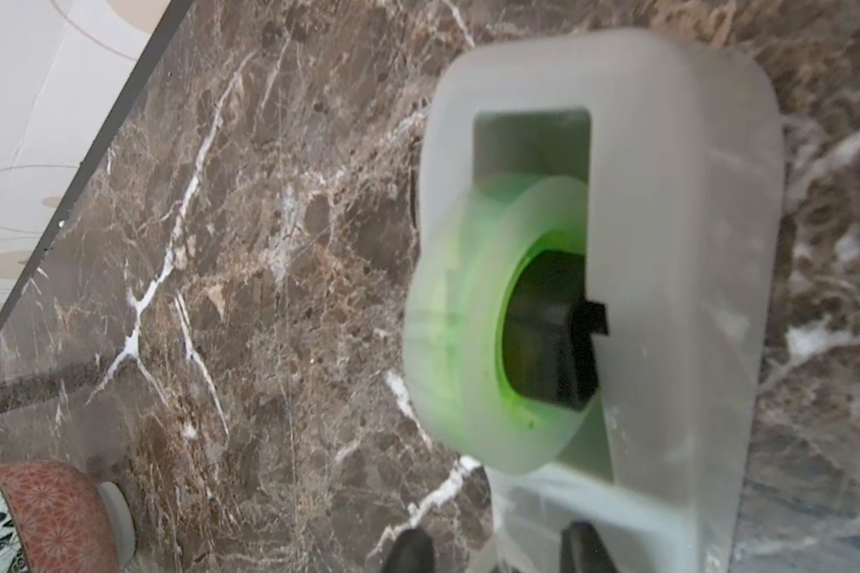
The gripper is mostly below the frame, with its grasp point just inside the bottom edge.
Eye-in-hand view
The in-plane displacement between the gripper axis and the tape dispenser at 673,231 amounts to 24 mm to the right and 55 mm up.
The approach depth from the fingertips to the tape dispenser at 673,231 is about 7 mm.
